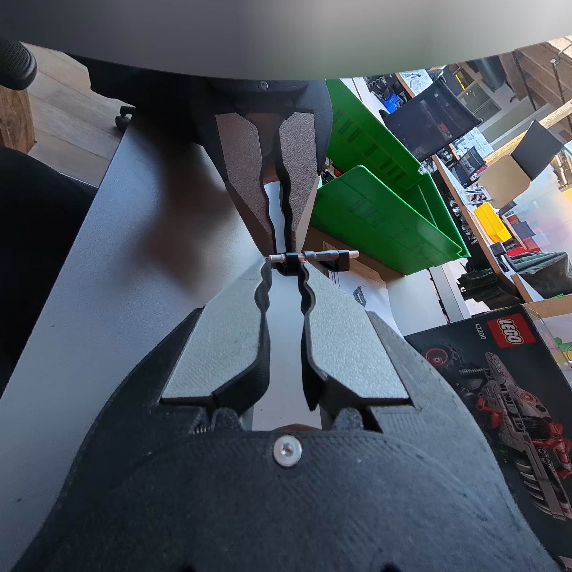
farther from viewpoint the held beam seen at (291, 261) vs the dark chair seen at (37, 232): the dark chair
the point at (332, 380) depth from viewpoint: 68 mm
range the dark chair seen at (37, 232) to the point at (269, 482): 391 mm
